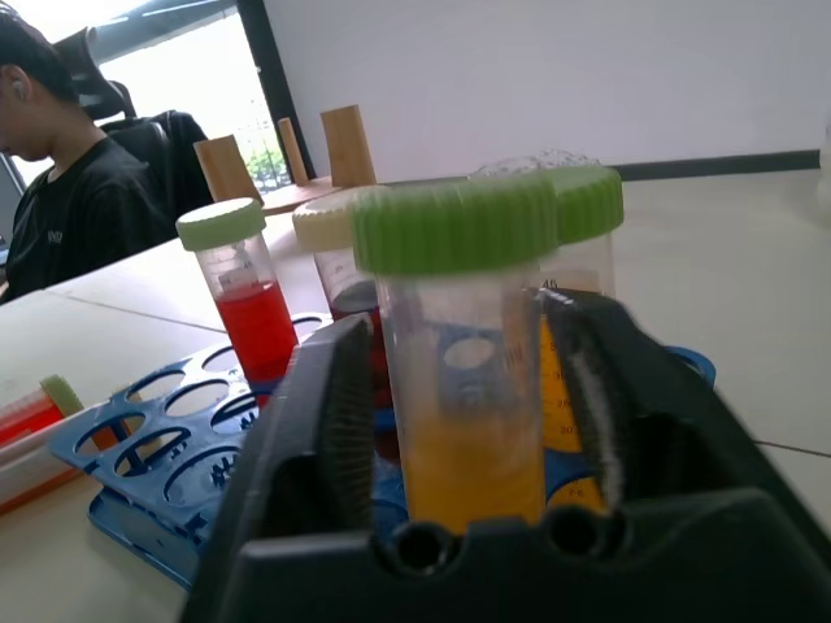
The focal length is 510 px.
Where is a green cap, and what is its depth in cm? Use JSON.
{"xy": [223, 223], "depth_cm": 20.3}
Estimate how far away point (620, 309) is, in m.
0.09
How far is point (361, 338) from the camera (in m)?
0.10
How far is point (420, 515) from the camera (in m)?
0.11
